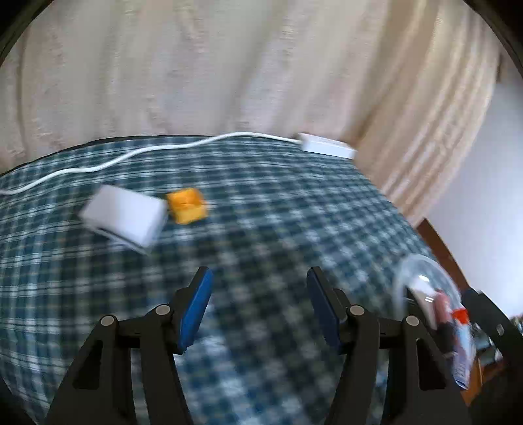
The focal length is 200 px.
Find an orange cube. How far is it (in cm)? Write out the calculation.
Position in the image: (187, 205)
Endpoints: (170, 210), (204, 200)
Size in the image = √((204 - 170)² + (210 - 200)²) = 35 px
Real size ≈ 3.8 cm
Depth = focal length · real size / size in the image = 200 · 3.8 / 35 = 21.7 cm
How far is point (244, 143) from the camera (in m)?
0.38
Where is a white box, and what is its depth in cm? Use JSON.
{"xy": [124, 215], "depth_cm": 15.7}
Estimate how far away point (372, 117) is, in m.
0.42
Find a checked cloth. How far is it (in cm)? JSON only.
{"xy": [261, 202], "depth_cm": 27.1}
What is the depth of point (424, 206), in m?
1.03
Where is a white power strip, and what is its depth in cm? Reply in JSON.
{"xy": [327, 146], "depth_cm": 44.7}
